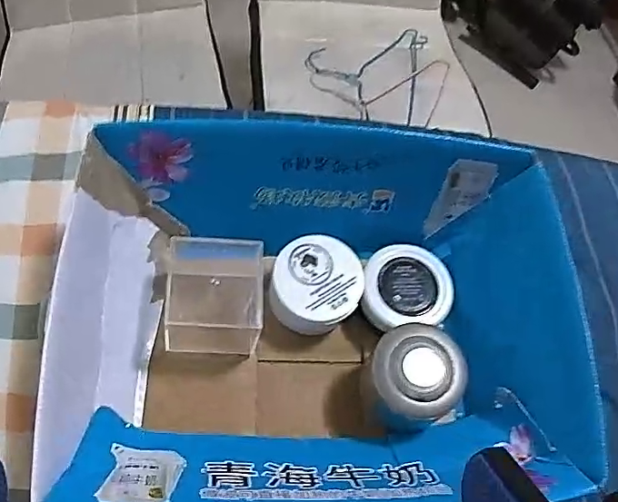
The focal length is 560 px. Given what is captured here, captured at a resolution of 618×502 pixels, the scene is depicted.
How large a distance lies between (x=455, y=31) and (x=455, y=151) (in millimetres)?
1612

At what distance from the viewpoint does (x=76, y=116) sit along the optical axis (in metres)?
0.485

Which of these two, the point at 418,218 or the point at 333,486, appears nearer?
the point at 333,486

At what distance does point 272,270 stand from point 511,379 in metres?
0.202

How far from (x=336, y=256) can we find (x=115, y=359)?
0.583 feet

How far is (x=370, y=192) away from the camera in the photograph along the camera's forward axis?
41.6 centimetres

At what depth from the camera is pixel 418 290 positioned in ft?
1.377

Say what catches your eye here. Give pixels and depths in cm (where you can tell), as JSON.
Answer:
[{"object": "clear plastic cube", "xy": [214, 297]}, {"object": "black-lidded jar", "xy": [408, 285], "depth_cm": 42.0}, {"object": "silver tin", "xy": [418, 378], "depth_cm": 36.1}, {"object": "white jar", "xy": [315, 280], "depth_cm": 40.4}, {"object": "open blue cardboard box", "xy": [318, 492], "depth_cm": 30.5}]

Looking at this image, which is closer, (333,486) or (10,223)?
(333,486)

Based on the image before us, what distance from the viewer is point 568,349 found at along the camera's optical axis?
1.141 ft

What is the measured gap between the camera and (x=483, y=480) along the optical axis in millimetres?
106

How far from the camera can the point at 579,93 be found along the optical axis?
1.779m

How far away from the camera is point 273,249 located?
0.447 m

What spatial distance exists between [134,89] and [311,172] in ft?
2.085

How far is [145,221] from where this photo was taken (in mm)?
405

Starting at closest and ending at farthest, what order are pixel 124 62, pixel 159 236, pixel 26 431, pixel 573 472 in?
pixel 573 472 → pixel 26 431 → pixel 159 236 → pixel 124 62

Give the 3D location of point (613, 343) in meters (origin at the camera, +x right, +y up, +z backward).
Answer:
(0.297, -0.083, -0.474)

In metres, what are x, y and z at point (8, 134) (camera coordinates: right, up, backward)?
(-0.281, 0.115, -0.465)
